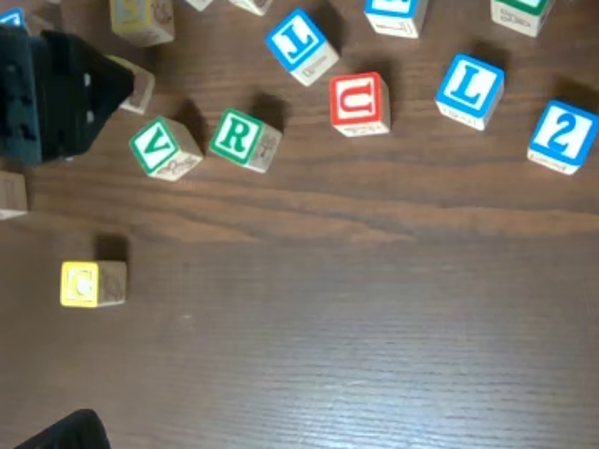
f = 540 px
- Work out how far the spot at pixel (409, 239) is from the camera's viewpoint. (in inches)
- 13.2 in
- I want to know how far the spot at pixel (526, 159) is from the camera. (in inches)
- 12.3 in
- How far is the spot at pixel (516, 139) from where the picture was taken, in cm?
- 31.5 cm
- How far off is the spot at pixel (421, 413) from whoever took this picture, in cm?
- 32.7 cm
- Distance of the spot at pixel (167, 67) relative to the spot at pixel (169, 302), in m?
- 0.169 m
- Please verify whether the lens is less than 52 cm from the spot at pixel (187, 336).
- yes
